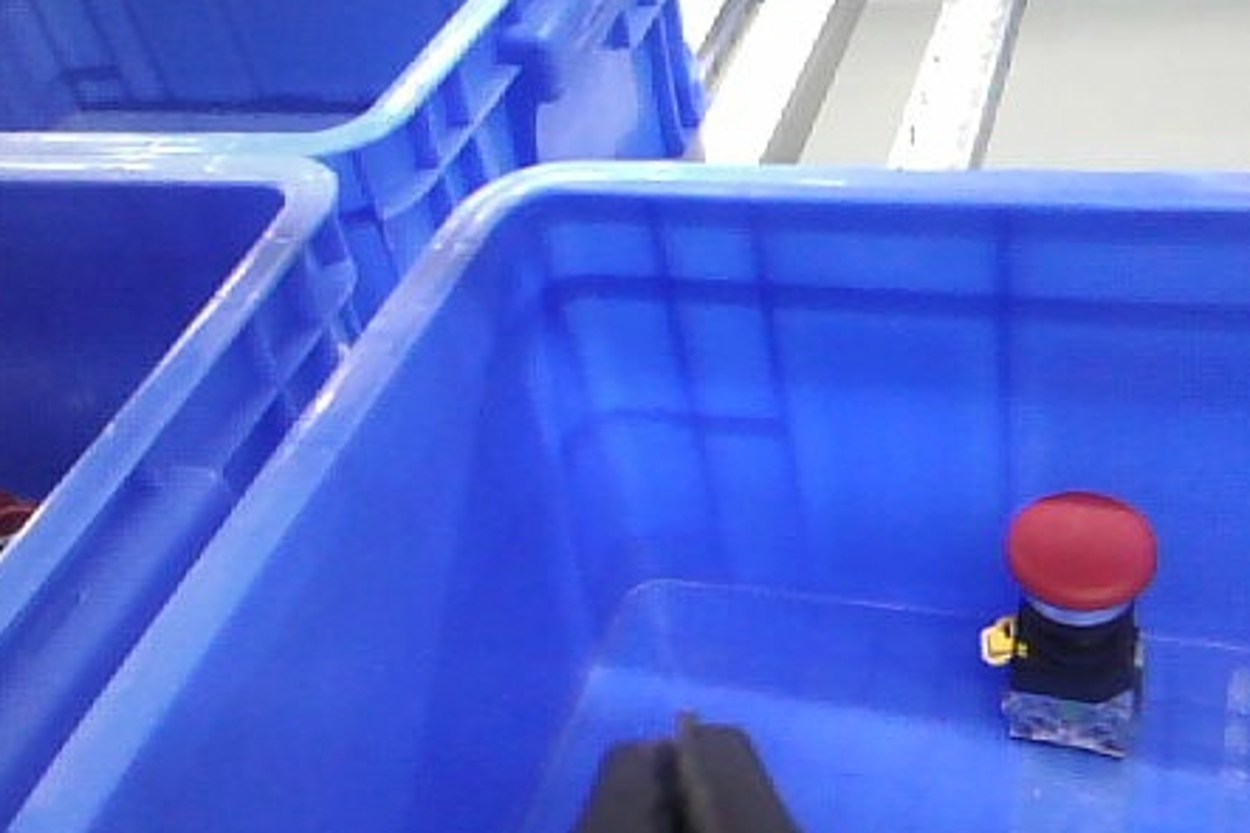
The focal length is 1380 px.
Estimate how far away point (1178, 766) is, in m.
0.38
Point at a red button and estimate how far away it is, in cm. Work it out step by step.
Pixel: (1076, 546)
Edges: (1008, 550), (1155, 550)
Size in pixels = 1155 - 1008 = 147 px
Real size ~ 3.5 cm
Distance from the camera = focal length * real size / size in pixels = 1380 * 3.5 / 147 = 32.9 cm
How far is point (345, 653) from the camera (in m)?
0.31
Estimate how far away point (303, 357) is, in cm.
36.9
